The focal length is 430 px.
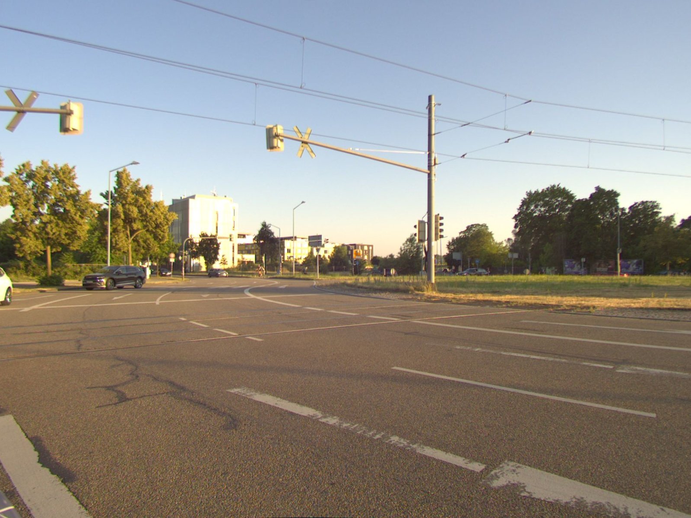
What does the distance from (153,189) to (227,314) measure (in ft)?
102

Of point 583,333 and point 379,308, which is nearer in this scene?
point 583,333

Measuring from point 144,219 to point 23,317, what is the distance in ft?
95.9

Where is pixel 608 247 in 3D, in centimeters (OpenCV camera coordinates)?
(4632, -190, 8023)

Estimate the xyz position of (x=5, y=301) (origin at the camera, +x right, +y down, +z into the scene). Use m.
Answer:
(-13.29, 1.61, 15.88)

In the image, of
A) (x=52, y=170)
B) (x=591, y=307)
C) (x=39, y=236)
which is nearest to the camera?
(x=591, y=307)

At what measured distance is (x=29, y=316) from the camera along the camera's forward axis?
1281 cm

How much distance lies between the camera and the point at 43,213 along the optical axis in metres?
29.1

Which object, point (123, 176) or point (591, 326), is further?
point (123, 176)

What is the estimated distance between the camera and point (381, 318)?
11.6 meters

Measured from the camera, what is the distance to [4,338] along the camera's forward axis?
8.53 metres

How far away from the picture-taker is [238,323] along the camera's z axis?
10809 millimetres

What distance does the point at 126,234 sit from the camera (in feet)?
132

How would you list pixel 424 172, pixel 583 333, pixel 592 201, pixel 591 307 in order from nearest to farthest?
1. pixel 583 333
2. pixel 591 307
3. pixel 424 172
4. pixel 592 201

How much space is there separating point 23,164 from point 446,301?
31.6 metres

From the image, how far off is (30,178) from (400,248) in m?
59.8

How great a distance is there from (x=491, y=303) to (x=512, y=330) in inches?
244

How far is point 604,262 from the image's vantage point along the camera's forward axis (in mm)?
79145

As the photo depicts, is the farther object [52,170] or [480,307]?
[52,170]

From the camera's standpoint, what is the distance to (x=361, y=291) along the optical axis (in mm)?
22384

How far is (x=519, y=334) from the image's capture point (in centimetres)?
889

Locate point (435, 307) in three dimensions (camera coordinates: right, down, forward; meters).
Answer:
(2.87, 1.53, 14.27)

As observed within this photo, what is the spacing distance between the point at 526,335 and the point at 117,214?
122ft
